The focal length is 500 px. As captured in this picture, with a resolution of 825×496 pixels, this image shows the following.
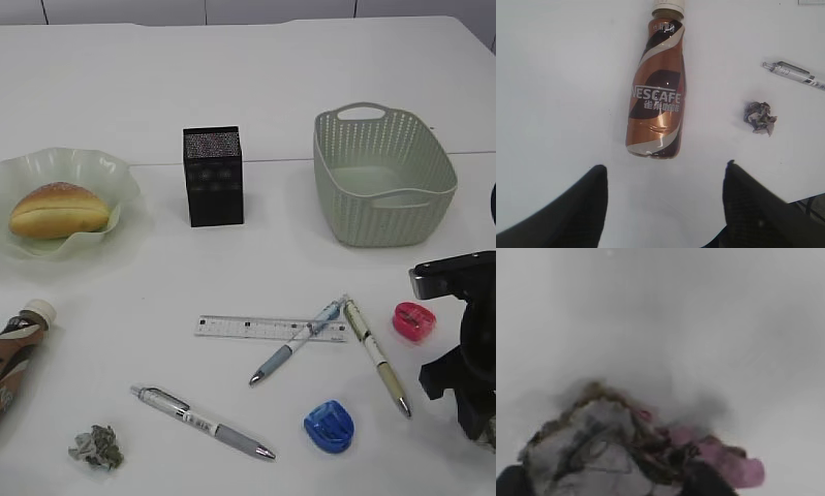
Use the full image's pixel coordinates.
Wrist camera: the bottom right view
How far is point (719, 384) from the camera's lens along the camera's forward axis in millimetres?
127

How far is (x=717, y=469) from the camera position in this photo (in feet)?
0.39

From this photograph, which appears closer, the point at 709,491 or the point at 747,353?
the point at 709,491

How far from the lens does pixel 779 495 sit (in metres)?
0.15

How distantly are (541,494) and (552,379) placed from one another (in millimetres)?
28

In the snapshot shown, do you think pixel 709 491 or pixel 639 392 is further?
pixel 639 392

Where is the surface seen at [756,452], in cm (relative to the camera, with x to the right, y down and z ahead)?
(2.6, 2.2, 13.8)

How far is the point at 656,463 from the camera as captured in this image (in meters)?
0.12

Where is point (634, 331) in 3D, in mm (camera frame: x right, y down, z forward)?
(-6, -10, 118)

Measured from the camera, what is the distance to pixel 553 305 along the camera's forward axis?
0.369 ft

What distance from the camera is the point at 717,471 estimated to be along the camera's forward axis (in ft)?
0.39

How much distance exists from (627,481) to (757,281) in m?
0.05

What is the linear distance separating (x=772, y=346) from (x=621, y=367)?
37 mm

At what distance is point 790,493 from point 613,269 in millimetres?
82

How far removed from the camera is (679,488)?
11.6cm

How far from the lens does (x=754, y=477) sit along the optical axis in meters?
0.12
